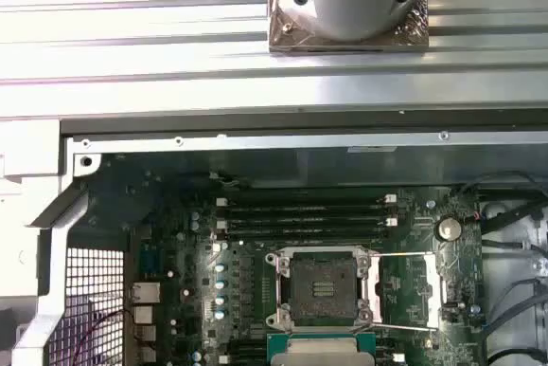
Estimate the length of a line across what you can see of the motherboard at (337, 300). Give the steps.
Real size ≈ 28.3 cm
Opposite edges: (159, 300), (481, 301)
Apparent size = √((481 - 159)² + (301 - 300)²) = 322 px
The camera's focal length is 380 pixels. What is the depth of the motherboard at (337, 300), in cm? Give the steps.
Distance from the camera = focal length · real size / apparent size = 380 · 28.3 / 322 = 33.4 cm
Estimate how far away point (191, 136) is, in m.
0.196
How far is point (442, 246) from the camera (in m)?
0.336
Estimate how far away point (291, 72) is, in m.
0.375
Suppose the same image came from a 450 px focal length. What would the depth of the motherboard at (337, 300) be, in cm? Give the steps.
Distance from the camera = focal length · real size / apparent size = 450 · 28.3 / 322 = 39.5 cm
